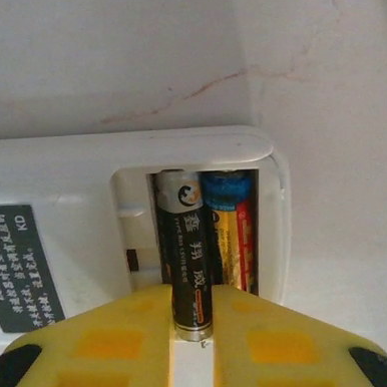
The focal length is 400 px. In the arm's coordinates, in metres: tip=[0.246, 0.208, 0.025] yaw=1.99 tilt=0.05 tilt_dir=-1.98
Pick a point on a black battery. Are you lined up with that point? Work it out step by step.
Black battery: pixel (183, 234)
Going straight down, the gripper lands at: (194, 303)
Offset right in the picture ≈ -0.002 m
Offset up in the picture ≈ 0.021 m
Picture right, in the arm's axes = (cos(yaw), sin(yaw)) = (cos(1.99), sin(1.99)) = (-0.407, 0.913)
Picture up, in the arm's axes = (-sin(yaw), cos(yaw)) = (-0.913, -0.407)
Move = offset right × picture right + offset up × picture up = -0.002 × (-0.407, 0.913) + 0.021 × (-0.913, -0.407) = (-0.018, -0.010) m
Target = tip + move = (0.246, 0.208) + (-0.018, -0.010) = (0.228, 0.198) m
Distance to move = √((-0.018)² + (-0.010)²) = 0.021 m
Lined up (within 0.02 m)? 0.021 ≥ 0.02, so no
